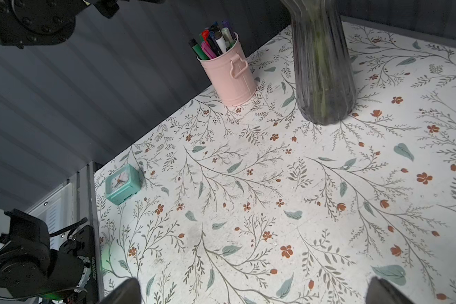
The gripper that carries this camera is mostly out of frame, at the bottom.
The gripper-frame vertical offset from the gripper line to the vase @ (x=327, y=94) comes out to 0.4 in up.
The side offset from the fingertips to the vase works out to 4.1 in to the right.
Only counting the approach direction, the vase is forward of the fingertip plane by 12.0 in.
